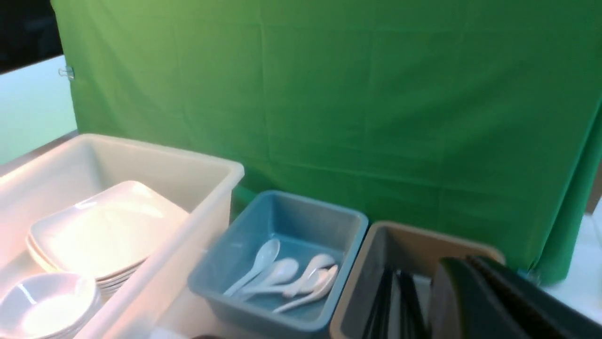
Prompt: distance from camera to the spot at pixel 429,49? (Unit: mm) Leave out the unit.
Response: 635

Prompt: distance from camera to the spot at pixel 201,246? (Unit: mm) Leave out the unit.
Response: 779

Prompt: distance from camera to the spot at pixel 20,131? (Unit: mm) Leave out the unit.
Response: 1328

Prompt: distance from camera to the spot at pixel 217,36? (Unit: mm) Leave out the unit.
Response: 767

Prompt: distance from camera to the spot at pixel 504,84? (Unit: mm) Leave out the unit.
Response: 618

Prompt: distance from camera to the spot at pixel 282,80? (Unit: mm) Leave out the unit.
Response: 756

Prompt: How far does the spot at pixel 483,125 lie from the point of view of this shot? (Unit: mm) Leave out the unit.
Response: 657

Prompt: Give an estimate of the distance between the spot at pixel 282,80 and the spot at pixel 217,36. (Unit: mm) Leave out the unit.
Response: 142

